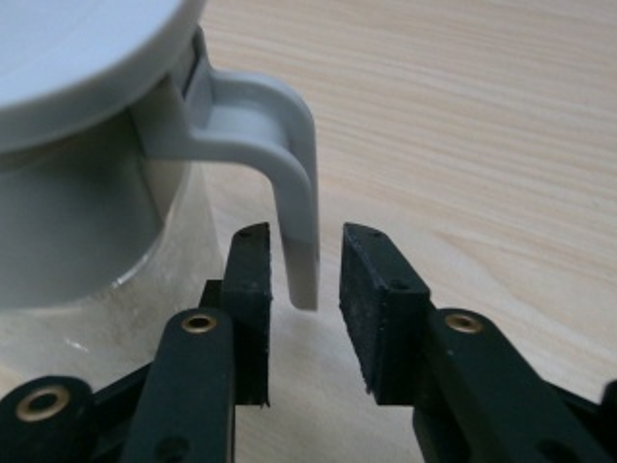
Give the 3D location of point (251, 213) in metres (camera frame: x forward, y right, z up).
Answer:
(0.185, -0.026, 0.008)

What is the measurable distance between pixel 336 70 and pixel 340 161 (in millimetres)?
78

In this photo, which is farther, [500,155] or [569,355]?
[500,155]

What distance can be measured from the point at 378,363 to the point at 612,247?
152 millimetres

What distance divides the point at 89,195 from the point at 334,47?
0.231 m

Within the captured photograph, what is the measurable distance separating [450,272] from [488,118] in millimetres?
104

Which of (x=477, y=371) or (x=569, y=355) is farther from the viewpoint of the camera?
(x=569, y=355)

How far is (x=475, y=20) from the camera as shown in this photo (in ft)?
0.968

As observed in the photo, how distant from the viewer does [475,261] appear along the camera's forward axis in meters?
0.176

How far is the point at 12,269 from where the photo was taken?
2.97 inches

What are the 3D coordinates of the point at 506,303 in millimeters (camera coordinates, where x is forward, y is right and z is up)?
(165, 74, -27)

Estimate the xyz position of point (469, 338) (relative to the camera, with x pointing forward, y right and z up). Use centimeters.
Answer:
(6.9, 2.5, -1.7)

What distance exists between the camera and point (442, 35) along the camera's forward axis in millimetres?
281

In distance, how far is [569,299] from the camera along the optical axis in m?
0.167

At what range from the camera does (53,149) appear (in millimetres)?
64

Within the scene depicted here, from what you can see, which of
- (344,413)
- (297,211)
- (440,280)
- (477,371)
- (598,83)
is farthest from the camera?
(598,83)

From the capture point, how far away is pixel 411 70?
0.841ft

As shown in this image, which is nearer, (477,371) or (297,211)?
(477,371)

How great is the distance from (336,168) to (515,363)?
150mm

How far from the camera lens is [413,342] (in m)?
0.078

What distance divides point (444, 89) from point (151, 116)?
8.10 inches

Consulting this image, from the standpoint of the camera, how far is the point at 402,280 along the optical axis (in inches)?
3.15

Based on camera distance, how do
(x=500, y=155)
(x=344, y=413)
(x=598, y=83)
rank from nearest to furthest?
1. (x=344, y=413)
2. (x=500, y=155)
3. (x=598, y=83)
